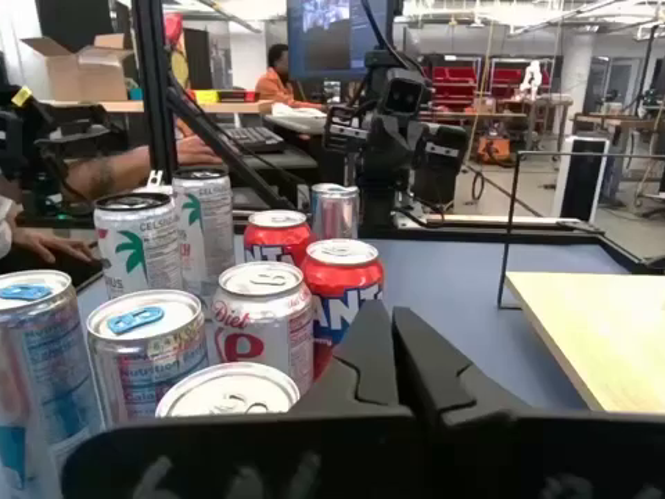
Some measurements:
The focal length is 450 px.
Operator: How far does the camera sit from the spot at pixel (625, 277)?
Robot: Around 0.487 m
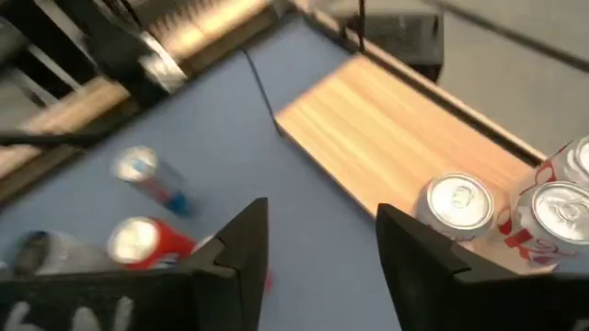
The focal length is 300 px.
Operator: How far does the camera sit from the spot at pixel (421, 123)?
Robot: Around 0.449 m
